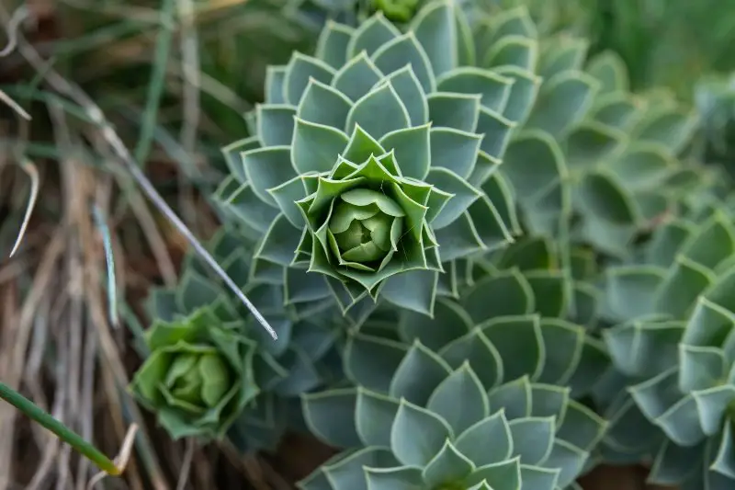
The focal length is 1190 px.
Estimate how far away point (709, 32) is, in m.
0.47
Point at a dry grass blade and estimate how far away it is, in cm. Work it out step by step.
Pixel: (31, 201)
Edge pixels: (11, 256), (33, 165)
Size in the image = sqrt((33 - 11)^2 + (256 - 165)^2) = 94 px
True size ≈ 3.0 cm
Depth = focal length * true size / size in the image = 1190 * 3.0 / 94 = 38.0 cm
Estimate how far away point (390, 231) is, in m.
0.30
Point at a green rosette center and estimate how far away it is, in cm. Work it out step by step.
Pixel: (365, 228)
Edge pixels: (352, 267), (376, 191)
Size in the image = sqrt((376 - 352)^2 + (267 - 191)^2) = 80 px
True size ≈ 2.0 cm
Depth = focal length * true size / size in the image = 1190 * 2.0 / 80 = 29.8 cm
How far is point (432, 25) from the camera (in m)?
0.36
